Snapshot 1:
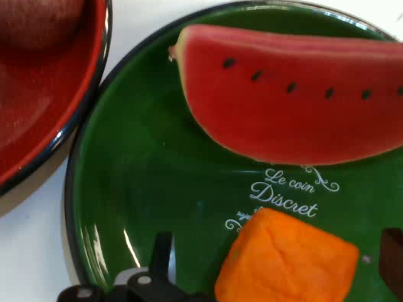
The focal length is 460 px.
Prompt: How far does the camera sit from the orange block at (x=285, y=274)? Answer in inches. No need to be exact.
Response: 8

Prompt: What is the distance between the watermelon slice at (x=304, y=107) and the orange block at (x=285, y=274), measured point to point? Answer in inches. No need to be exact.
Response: 3

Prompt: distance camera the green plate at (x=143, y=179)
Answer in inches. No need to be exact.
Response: 10

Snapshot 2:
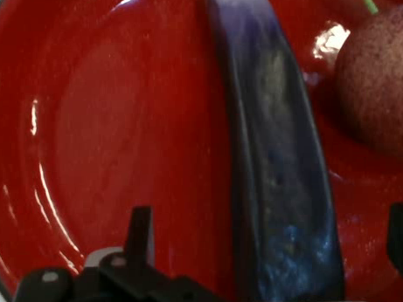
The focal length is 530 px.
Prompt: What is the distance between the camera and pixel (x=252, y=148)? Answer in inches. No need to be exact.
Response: 9

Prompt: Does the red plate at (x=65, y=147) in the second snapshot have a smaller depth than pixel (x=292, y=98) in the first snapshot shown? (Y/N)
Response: N

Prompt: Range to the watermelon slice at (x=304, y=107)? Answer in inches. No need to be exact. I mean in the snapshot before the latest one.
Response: 9

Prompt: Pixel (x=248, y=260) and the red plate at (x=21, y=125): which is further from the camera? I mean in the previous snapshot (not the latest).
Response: red plate at (x=21, y=125)

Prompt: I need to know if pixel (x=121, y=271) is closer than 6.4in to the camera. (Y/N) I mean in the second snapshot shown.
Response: Y

